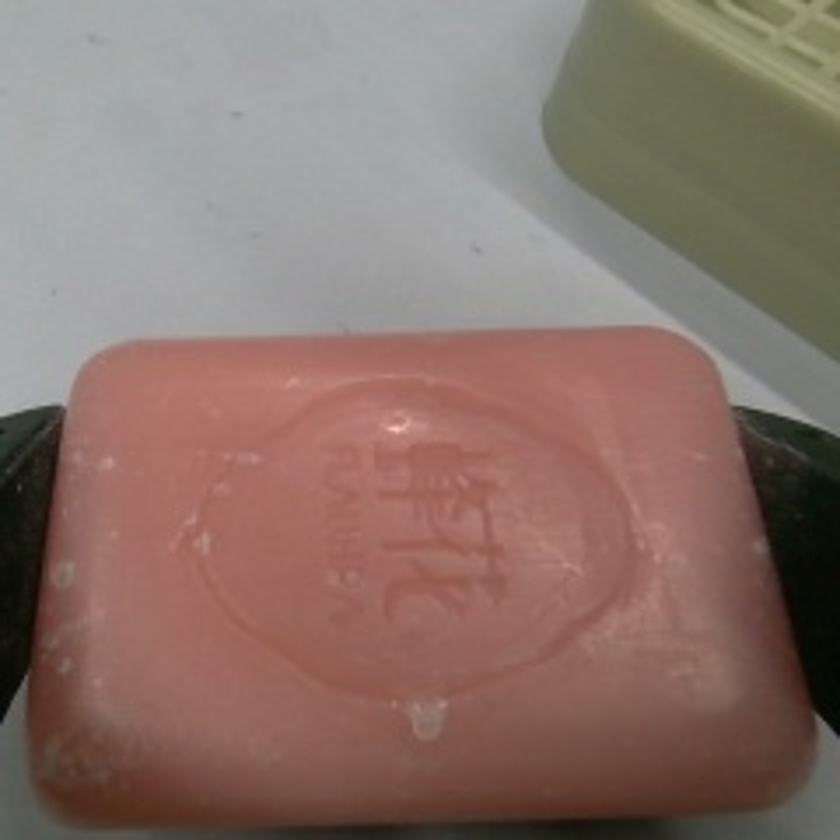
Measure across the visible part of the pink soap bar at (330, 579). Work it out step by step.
Actual size ≈ 7.0 cm
Edges: (43, 587), (771, 569)
Apparent size = √((771 − 43)² + (587 − 569)²) = 728 px
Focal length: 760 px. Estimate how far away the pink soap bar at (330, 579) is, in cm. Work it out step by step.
Depth = focal length × actual size / apparent size = 760 × 7.0 / 728 = 7.3 cm
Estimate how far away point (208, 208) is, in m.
0.13
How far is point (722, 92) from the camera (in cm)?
10.5
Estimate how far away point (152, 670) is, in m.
0.07
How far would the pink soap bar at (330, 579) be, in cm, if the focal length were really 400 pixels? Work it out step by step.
Depth = focal length × actual size / apparent size = 400 × 7.0 / 728 = 3.8 cm
